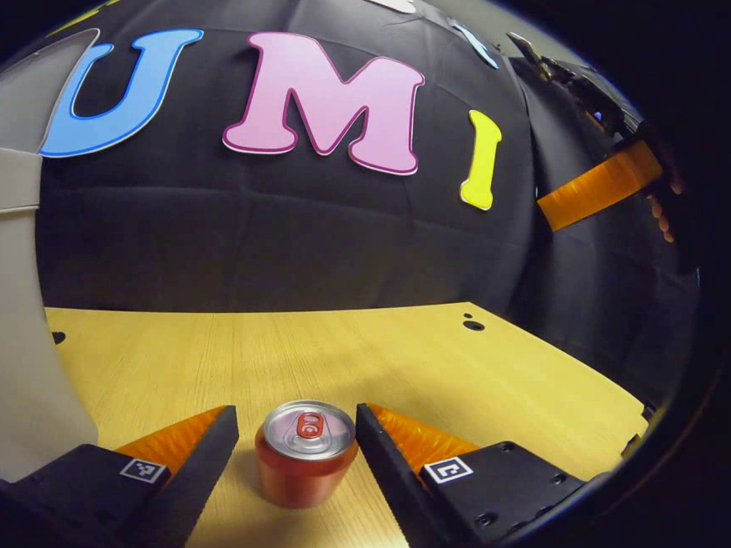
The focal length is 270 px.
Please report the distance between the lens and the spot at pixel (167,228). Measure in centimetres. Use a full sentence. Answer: The distance between the lens and the spot at pixel (167,228) is 34.4cm.
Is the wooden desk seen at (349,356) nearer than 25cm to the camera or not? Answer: No.
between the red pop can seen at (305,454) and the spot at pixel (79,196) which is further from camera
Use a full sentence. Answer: Of the red pop can seen at (305,454) and the spot at pixel (79,196), the one farther from the camera is the spot at pixel (79,196).
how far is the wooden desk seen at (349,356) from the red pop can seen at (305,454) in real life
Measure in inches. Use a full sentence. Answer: The 3D distance between the red pop can seen at (305,454) and the wooden desk seen at (349,356) comes to 12.0in.
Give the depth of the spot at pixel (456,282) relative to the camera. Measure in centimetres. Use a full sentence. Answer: In camera coordinates, the spot at pixel (456,282) has a depth of 70.3cm.
